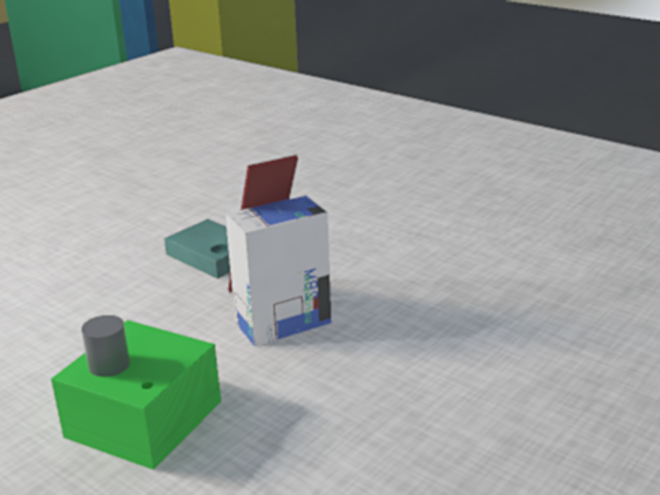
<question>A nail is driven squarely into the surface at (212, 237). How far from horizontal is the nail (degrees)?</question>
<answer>90</answer>
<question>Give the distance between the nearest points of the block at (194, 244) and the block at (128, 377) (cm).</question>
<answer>17</answer>
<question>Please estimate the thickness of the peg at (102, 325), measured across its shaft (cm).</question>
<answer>3</answer>
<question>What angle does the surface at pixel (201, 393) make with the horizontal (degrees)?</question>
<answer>90</answer>
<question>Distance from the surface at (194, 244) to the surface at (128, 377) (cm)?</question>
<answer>29</answer>
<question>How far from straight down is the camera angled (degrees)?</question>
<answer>62</answer>
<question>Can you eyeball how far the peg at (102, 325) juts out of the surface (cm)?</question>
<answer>4</answer>
